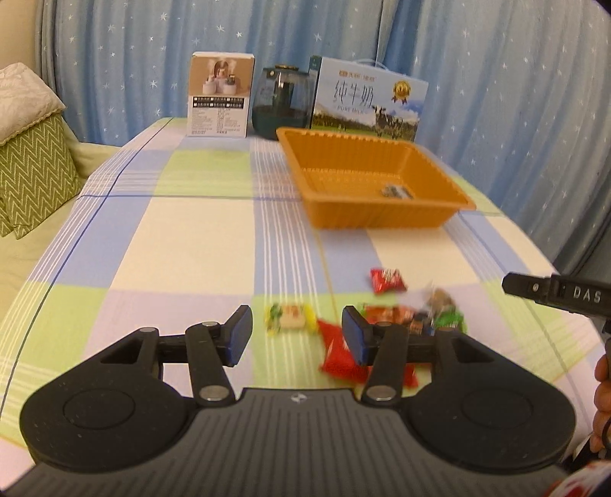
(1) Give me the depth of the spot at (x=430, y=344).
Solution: 86 millimetres
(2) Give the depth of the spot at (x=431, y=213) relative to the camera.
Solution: 369 millimetres
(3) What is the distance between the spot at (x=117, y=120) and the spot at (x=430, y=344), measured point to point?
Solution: 1315 millimetres
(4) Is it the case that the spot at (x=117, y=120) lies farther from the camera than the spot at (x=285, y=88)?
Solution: Yep
